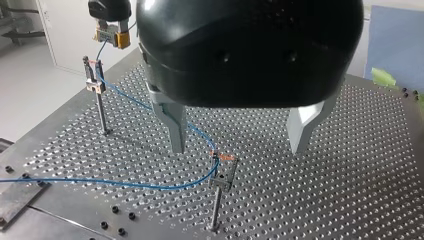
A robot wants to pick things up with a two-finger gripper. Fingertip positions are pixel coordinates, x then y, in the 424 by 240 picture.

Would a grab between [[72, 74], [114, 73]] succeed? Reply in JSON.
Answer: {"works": true}

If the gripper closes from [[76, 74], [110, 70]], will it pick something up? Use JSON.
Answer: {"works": true}

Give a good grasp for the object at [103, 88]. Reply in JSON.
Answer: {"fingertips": [[77, 68], [110, 78]]}

